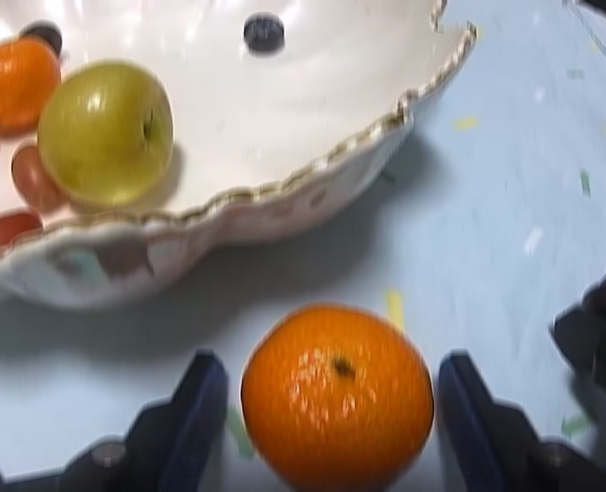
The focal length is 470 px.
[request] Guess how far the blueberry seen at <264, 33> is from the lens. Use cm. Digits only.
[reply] 21.8
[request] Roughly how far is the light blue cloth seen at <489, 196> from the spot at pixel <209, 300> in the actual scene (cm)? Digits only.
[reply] 11.5
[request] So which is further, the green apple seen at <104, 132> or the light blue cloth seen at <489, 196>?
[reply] light blue cloth
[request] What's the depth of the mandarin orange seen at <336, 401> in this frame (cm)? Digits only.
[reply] 9.2
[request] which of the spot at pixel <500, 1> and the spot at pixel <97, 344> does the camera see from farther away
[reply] spot at pixel <500, 1>
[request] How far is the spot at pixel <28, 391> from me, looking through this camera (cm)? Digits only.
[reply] 12.0
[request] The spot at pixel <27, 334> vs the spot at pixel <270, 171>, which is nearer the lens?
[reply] spot at pixel <27, 334>
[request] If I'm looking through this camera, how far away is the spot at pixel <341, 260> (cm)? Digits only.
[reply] 15.6
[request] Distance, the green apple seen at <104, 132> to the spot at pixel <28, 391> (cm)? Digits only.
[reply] 8.1
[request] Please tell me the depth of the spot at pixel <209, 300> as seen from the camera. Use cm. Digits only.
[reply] 14.4
